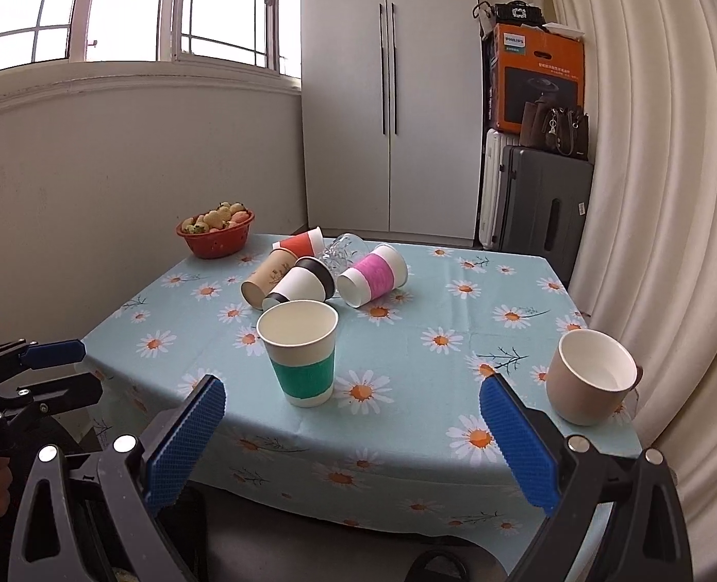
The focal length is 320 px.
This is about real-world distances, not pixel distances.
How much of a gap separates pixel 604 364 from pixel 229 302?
1.764 feet

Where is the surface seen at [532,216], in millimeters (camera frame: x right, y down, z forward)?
(703, -300, 1117)

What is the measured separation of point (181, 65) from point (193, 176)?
0.41 metres

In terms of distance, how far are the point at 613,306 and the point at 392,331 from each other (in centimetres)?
101.2

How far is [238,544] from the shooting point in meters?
0.45

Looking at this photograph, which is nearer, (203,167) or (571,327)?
(571,327)

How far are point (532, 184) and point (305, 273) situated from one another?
41.74 inches

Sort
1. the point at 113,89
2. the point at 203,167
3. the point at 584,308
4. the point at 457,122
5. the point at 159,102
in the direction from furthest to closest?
1. the point at 457,122
2. the point at 584,308
3. the point at 203,167
4. the point at 159,102
5. the point at 113,89

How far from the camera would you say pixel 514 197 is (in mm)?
1114

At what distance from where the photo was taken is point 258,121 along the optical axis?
1.25 metres

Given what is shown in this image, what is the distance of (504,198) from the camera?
1253 mm

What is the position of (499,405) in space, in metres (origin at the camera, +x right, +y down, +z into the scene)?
(0.048, 0.039, 0.095)

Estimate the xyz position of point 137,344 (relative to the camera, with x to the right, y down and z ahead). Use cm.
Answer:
(-32.5, 7.9, 38.1)

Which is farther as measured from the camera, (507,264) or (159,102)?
(159,102)

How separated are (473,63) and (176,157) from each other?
145.9 cm

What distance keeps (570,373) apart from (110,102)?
1.05 m

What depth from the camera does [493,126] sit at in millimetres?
1280

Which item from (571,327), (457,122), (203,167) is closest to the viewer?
(571,327)

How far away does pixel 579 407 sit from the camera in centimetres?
23.4

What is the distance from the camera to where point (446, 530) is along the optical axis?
0.32m

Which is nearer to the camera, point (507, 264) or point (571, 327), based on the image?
point (571, 327)

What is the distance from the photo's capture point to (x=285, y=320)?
0.30 metres

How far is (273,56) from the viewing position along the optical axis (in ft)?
4.10
